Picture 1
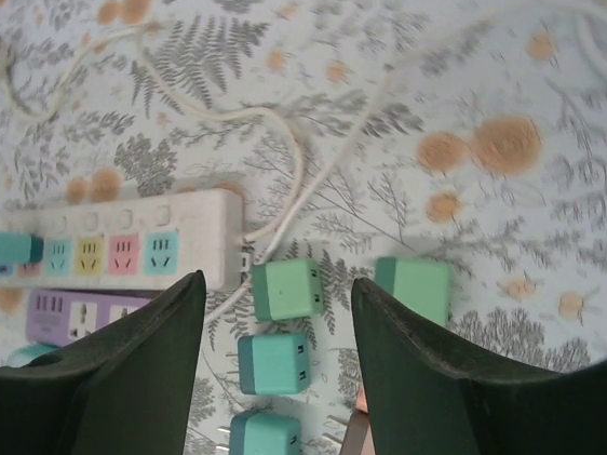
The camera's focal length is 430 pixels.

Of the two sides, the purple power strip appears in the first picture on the left.
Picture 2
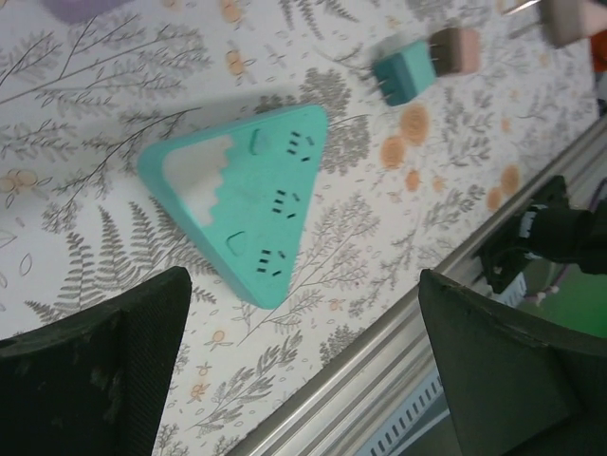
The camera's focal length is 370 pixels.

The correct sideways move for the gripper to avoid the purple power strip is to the right.
